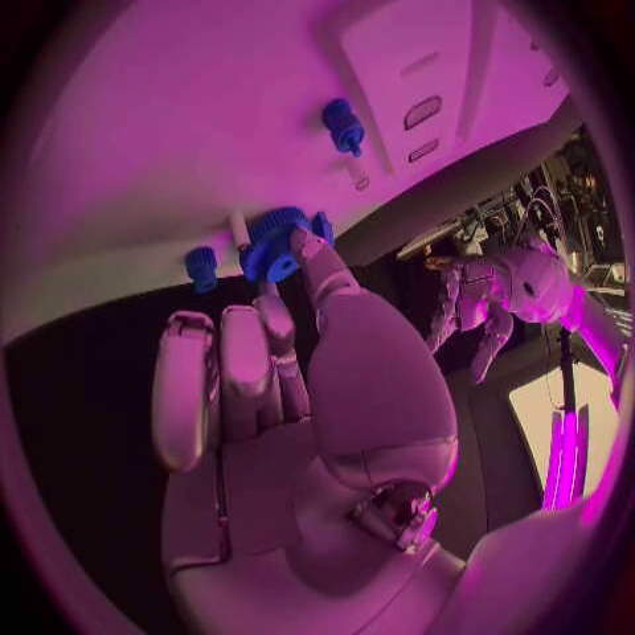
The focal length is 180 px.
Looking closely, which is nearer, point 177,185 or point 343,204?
point 177,185

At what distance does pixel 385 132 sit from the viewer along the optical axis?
69mm

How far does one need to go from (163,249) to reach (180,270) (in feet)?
0.100

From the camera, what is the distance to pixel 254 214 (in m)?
0.105

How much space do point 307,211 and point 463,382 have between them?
2.935 m

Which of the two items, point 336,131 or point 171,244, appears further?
point 171,244

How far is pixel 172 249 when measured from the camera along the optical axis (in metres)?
0.086

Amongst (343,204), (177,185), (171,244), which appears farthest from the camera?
(343,204)

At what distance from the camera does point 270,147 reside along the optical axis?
0.065 m

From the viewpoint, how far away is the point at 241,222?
0.311ft

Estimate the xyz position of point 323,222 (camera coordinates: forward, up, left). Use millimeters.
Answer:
(140, 62, -8)

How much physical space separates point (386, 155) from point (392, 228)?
8.72 inches

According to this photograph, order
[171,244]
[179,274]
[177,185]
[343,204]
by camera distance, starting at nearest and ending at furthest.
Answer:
[177,185]
[171,244]
[179,274]
[343,204]

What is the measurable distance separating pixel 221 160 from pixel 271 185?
35 mm

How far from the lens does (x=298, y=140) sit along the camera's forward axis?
6.8cm

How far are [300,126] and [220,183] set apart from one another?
1.71 inches

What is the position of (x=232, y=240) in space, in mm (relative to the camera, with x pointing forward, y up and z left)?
(118, 45, 60)

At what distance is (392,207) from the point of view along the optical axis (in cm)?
19.2

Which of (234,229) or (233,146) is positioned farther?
(234,229)

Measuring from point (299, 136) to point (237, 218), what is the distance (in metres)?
0.052

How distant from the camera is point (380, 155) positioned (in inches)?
3.75

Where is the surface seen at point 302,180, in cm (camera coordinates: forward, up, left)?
(9.7, 6.7, 0.7)

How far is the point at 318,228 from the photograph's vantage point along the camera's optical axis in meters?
0.143
